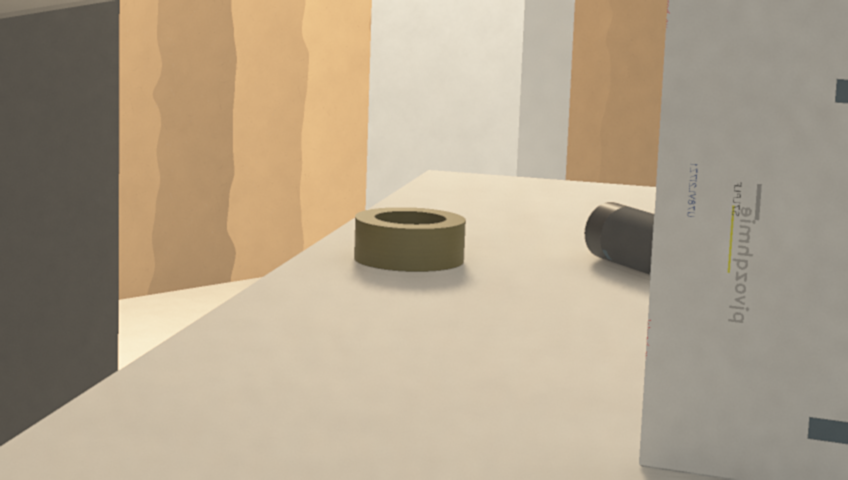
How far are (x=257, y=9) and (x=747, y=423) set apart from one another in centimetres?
336.2

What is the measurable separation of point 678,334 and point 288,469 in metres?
0.119

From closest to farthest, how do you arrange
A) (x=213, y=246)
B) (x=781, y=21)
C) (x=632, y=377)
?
(x=781, y=21) < (x=632, y=377) < (x=213, y=246)

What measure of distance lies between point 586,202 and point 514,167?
1.580m

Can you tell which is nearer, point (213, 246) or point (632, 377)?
point (632, 377)

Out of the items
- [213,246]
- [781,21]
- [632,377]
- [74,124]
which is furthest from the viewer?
[213,246]

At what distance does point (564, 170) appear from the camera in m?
2.967

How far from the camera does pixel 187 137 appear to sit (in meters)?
3.756

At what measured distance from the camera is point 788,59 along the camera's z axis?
50.9 cm

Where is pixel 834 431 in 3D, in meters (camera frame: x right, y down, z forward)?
(0.116, 0.054, 0.523)

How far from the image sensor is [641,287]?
2.560ft

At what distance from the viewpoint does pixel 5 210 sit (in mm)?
1754

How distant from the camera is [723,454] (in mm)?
536

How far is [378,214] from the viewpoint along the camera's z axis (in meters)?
0.820

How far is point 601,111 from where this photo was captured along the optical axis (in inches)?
181.82

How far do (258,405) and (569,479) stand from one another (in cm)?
11.4

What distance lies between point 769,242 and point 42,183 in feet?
4.569

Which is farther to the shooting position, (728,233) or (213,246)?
(213,246)

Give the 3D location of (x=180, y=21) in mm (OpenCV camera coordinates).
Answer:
(-487, -437, 3695)

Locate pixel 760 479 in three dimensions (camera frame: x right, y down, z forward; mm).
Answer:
(97, 69, 533)

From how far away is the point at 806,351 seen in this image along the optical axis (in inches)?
20.55
